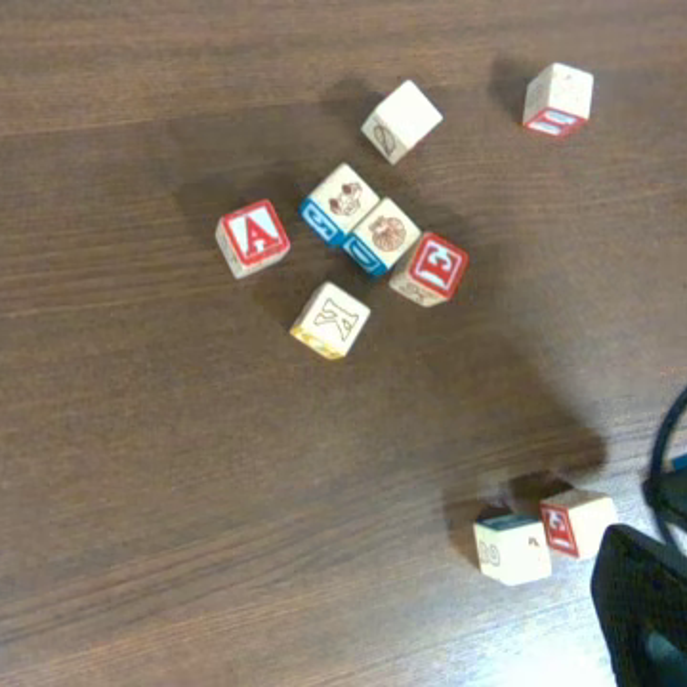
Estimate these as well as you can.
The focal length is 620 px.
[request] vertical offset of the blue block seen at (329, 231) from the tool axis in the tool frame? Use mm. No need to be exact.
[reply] down by 29
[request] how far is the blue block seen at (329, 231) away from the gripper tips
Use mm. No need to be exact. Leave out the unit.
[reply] 289
